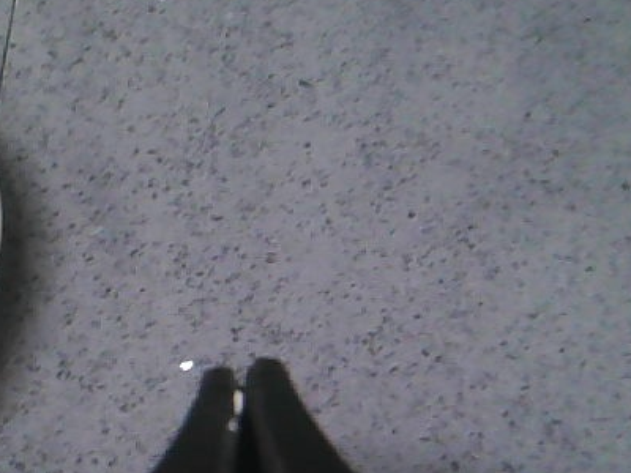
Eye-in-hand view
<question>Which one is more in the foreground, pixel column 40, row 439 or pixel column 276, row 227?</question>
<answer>pixel column 40, row 439</answer>
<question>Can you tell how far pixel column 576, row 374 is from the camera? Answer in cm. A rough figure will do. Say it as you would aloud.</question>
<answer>twenty-six centimetres</answer>
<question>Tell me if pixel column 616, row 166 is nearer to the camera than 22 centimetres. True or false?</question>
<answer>false</answer>
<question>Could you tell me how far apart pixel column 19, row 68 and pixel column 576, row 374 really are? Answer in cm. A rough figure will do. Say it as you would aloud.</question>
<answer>twenty-four centimetres</answer>
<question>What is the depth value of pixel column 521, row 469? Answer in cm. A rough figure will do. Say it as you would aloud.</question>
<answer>twenty-four centimetres</answer>
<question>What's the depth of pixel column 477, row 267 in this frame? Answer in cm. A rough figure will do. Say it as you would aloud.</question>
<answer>twenty-eight centimetres</answer>
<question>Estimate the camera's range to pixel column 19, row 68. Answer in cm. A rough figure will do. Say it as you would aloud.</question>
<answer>thirty-one centimetres</answer>
